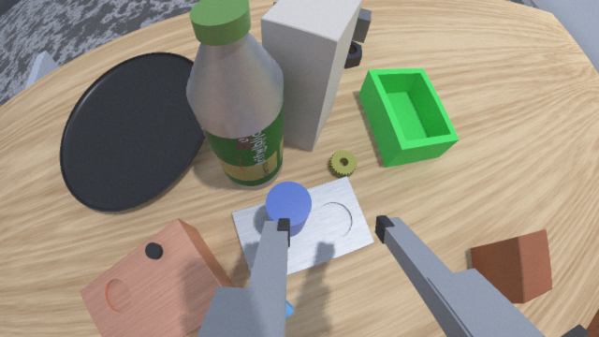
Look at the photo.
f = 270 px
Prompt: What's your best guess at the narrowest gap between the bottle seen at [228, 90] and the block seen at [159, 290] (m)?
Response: approx. 0.061 metres

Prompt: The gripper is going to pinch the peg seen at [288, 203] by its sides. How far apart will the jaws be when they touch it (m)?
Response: approx. 0.034 metres

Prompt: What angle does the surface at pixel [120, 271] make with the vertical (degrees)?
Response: approx. 90 deg

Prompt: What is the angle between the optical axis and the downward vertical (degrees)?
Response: approx. 22 deg

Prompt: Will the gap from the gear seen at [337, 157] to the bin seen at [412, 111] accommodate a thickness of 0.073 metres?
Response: no

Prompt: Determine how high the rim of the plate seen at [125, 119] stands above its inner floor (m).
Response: approx. 0.014 metres

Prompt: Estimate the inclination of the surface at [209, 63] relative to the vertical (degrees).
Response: approx. 27 deg

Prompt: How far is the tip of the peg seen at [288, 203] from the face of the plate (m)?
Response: approx. 0.065 metres

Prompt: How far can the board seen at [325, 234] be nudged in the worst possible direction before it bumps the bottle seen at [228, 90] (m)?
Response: approx. 0.017 metres

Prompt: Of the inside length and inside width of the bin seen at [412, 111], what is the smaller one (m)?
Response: approx. 0.062 metres

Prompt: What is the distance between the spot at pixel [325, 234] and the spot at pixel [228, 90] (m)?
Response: approx. 0.173 metres

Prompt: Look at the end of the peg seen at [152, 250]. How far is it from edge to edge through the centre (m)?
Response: approx. 0.014 metres

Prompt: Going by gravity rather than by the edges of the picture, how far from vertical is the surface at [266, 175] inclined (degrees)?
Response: approx. 0 deg

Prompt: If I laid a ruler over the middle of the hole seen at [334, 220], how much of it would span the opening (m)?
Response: approx. 0.038 metres

